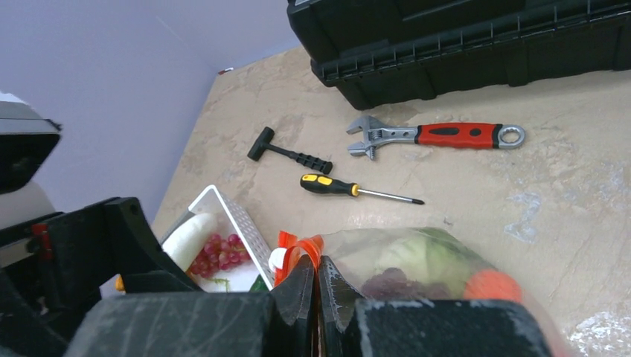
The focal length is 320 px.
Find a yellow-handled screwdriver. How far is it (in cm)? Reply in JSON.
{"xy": [318, 184], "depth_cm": 50.0}
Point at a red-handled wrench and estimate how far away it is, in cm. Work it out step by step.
Position in the image: (474, 135)
Edges: (364, 137), (518, 147)
Apparent size = √((518 - 364)² + (147 - 137)²) = 154 px
Actual size ≈ 21.0 cm
Distance from the camera = focal length × actual size / apparent size = 320 × 21.0 / 154 = 43.6 cm
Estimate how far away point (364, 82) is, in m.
0.482
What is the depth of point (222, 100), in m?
0.859
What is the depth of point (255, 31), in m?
0.795
